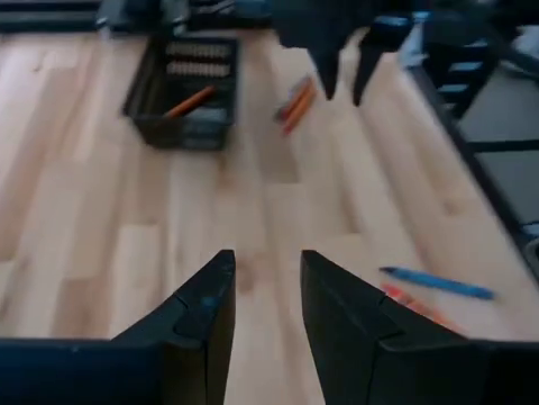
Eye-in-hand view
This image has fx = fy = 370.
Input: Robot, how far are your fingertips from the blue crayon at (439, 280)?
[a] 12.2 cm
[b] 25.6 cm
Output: b
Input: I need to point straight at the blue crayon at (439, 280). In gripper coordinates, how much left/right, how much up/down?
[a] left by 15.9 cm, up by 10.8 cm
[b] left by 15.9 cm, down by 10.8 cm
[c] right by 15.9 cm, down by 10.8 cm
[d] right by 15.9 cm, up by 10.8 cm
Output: c
